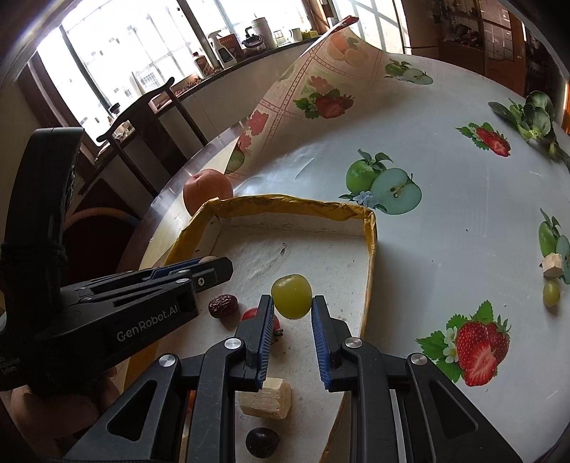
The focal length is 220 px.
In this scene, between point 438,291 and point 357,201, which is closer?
point 438,291

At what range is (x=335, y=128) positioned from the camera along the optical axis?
28.2 centimetres

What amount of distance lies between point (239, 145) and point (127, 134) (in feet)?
3.03

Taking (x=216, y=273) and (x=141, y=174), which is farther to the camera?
(x=141, y=174)

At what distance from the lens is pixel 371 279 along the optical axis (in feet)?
0.46

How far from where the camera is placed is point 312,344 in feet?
0.54

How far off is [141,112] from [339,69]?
0.94 meters

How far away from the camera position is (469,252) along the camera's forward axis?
0.520ft

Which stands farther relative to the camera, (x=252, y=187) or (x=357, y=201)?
(x=252, y=187)

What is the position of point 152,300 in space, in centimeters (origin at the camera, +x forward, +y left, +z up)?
(6.9, 5.3, -2.1)

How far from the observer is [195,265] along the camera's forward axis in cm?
13.4

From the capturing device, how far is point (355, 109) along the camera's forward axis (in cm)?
27.7

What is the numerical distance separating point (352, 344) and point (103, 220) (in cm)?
128.8

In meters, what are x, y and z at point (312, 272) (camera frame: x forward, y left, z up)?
(0.201, -0.020, -0.026)

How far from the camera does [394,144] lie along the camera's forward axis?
23.4cm

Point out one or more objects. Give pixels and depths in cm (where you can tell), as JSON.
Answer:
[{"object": "fruit-print tablecloth", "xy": [445, 228], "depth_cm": 17.9}, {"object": "small red fruit", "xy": [251, 313]}, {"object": "tray", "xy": [285, 203], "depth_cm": 21.1}, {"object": "pale cut chunk", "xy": [267, 396], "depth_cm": 12.3}, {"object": "dark grape", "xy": [262, 442]}, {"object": "red date", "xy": [223, 305], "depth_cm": 19.3}]

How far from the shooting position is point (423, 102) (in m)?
0.24

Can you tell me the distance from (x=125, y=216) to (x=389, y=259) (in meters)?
1.24
